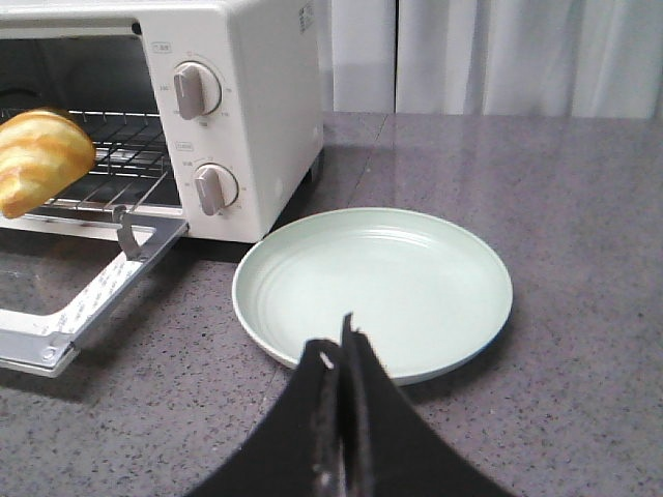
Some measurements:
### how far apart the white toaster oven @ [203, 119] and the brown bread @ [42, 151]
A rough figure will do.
About 123 millimeters.

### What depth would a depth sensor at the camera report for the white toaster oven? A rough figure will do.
About 358 millimeters.

